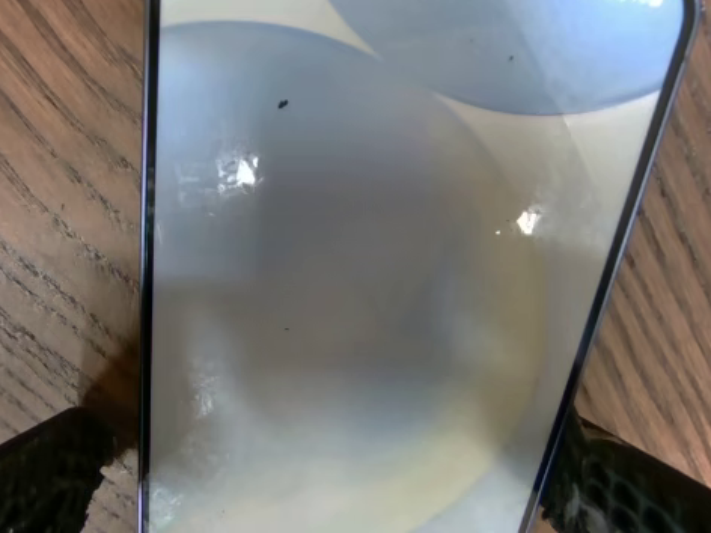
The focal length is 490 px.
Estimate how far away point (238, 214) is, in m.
0.083
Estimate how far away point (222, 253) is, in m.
0.086
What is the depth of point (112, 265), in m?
0.087
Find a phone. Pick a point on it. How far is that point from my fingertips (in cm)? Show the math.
Where the fingertips would meet: pixel (322, 435), depth ≈ 9.5 cm
Phone: pixel (404, 134), depth ≈ 8.0 cm
Forward = object depth - fingertip depth = 8.0 - 9.5 = -1.5 cm
Right of the fingertips ≈ 1.4 cm
Down from the fingertips ≈ -5.5 cm
Straight-line distance = √(forward² + right² + down²) = √((-1.5)² + 1.4² + (-5.5)²) = 5.9 cm
